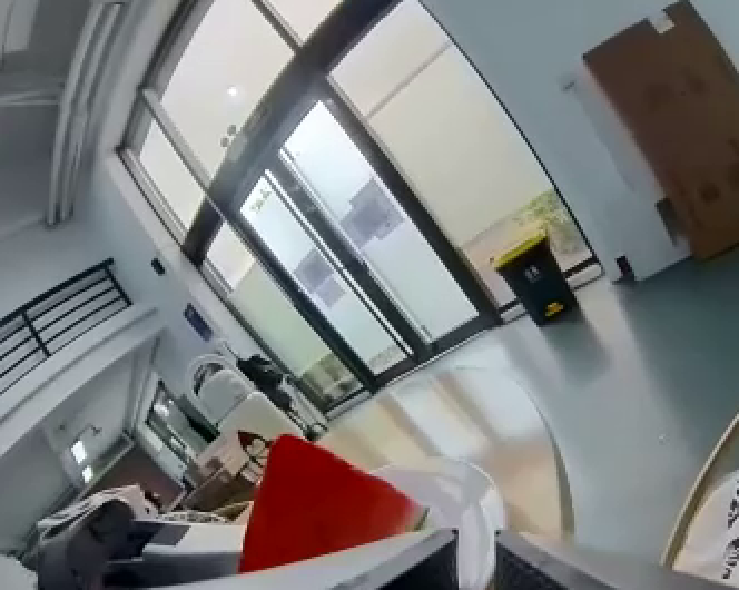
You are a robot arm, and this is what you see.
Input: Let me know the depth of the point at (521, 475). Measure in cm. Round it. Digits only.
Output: 14
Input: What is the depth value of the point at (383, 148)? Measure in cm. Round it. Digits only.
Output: 250
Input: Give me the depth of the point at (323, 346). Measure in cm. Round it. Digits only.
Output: 360
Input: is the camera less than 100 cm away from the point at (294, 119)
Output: no
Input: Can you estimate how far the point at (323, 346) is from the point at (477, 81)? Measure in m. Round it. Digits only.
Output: 2.72
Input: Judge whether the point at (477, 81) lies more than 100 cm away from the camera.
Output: yes
